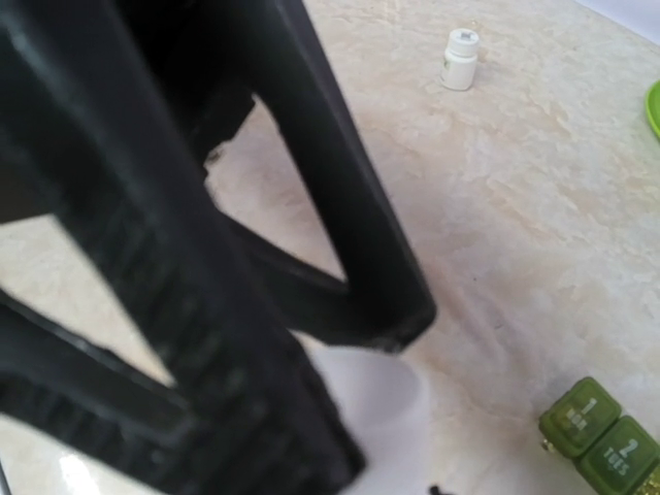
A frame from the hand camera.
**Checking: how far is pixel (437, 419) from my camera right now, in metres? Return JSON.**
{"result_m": 0.282}

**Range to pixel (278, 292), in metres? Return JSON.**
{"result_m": 0.101}

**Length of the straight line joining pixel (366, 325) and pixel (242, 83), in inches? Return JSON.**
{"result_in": 2.0}

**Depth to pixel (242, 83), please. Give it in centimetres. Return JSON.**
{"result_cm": 9.9}

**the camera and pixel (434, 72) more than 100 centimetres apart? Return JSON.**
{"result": false}

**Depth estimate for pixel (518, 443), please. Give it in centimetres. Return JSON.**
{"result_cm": 27.0}

